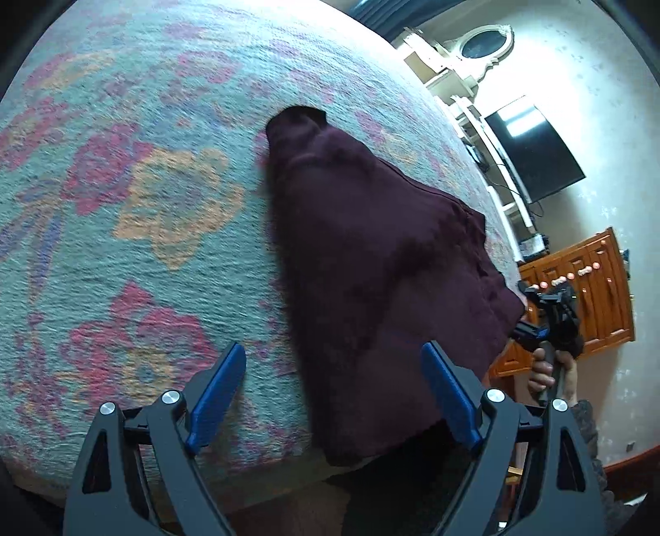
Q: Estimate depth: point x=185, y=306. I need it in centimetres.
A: The range from the camera to point x=185, y=306 is 9.1 cm.
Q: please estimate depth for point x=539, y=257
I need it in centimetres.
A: In this image, the depth of point x=539, y=257 is roughly 119.4 cm.
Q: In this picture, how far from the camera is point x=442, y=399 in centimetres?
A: Point x=442, y=399 appears at a camera distance of 8.6 cm.
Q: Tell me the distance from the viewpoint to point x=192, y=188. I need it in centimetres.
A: In this image, the depth of point x=192, y=188 is roughly 10.7 cm.
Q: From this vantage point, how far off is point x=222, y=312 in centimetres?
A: Point x=222, y=312 has a depth from the camera of 10.1 cm.
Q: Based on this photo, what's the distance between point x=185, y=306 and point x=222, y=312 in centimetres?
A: A straight line from point x=185, y=306 to point x=222, y=312 would be 1.7 cm long.
